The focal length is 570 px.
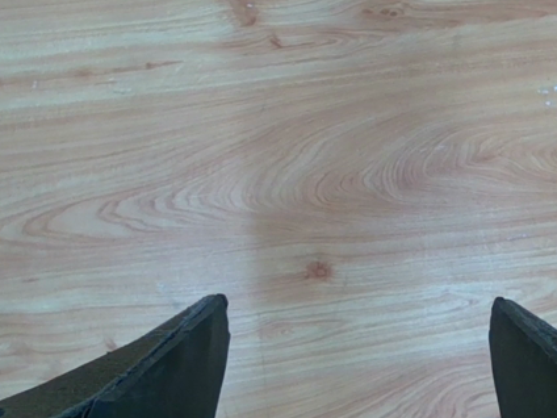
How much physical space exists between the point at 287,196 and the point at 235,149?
0.138 feet

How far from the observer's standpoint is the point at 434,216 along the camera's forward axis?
353 millimetres

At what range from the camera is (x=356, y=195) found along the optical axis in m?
0.354

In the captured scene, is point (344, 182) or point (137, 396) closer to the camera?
point (137, 396)

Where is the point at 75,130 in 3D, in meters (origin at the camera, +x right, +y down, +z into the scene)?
(-0.117, -0.045, 0.355)

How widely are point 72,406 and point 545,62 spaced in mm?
362

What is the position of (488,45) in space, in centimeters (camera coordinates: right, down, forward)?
(13.5, -10.6, 35.5)

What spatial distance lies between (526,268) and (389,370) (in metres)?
0.112

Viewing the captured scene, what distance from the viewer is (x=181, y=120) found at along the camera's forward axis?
355 millimetres

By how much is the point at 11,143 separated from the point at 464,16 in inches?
11.22

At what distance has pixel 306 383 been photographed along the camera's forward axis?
1.153ft

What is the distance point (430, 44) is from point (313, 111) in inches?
3.40

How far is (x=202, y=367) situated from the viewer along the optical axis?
4.89 inches

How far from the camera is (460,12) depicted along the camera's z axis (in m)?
0.355

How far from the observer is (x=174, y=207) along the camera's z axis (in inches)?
13.93

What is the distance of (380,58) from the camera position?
1.165 ft

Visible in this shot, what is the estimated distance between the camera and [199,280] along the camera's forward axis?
35.3 cm

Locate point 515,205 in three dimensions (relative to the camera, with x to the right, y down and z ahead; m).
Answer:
(0.155, -0.003, 0.353)

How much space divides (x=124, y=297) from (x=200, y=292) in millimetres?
45

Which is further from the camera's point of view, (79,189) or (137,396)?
(79,189)
